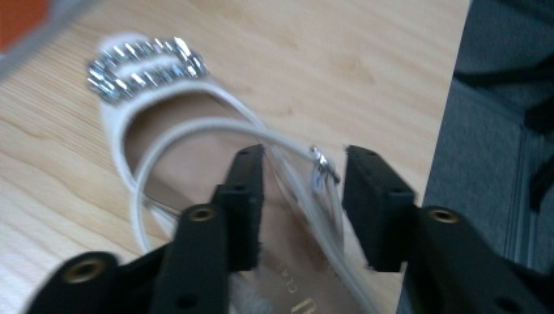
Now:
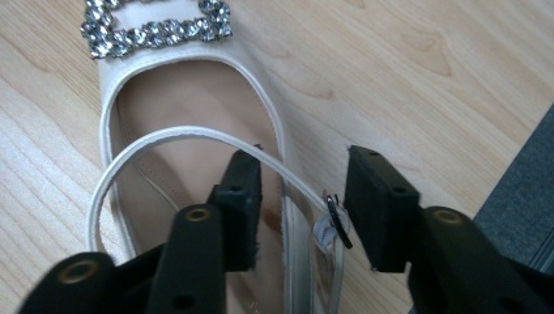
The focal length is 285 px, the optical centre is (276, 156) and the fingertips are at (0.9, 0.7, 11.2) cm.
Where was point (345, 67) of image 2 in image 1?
[296, 89]
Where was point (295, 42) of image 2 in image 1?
[252, 79]
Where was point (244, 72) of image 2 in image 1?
[226, 97]
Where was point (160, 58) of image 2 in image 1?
[158, 95]
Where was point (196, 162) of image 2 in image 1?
[197, 177]
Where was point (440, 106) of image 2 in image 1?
[375, 104]
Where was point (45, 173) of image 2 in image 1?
[52, 226]
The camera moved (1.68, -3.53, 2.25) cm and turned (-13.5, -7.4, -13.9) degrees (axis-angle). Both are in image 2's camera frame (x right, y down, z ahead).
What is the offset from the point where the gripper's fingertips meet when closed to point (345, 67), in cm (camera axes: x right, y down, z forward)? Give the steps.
Match in image 1: (296, 89)
Lens distortion: small
Without the rotation = (296, 89) rotated by (13.5, 7.4, 13.9) degrees = (363, 23)
Shift in y = 23 − 67 = -44 px
Pixels from centre = 23 − 156 = -133 px
Depth = (focal length × move down − pixels from centre × move ahead) / shift = (285 × (-3.53) − (-133) × 2.25) / (-44) = (-1006.05 − (-299.25)) / (-44) = -706.8 / (-44) = 16.1 cm
Right of the camera = (x − centre x) × depth / focal length = (345 − 276) × 16.1 / 285 = 3.9 cm
Down from the camera = (y − centre y) × depth / focal length = (67 − 156) × 16.1 / 285 = -5.0 cm
Offset = (right, down, depth) − fingertips = (3.9, -5.0, 16.1) − (0.9, 0.7, 11.2) = (3.0, -5.7, 4.9) cm
Would closing now pinch that exact spot? no
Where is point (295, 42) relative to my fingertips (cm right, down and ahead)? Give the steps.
Match in image 1: (252, 79)
Lens distortion: small
Without the rotation = (252, 79) rotated by (13.5, 7.4, 13.9) degrees = (318, 2)
Shift in y = 2 − 42 = -40 px
Pixels from centre = 2 − 156 = -154 px
Depth = (focal length × move down − pixels from centre × move ahead) / shift = (285 × (-3.53) − (-154) × 2.25) / (-40) = (-1006.05 − (-346.5)) / (-40) = -659.55 / (-40) = 16.5 cm
Right of the camera = (x − centre x) × depth / focal length = (295 − 276) × 16.5 / 285 = 1.1 cm
Down from the camera = (y − centre y) × depth / focal length = (42 − 156) × 16.5 / 285 = -6.6 cm
Offset = (right, down, depth) − fingertips = (1.1, -6.6, 16.5) − (0.9, 0.7, 11.2) = (0.2, -7.3, 5.3) cm
Would closing now pinch that exact spot? no
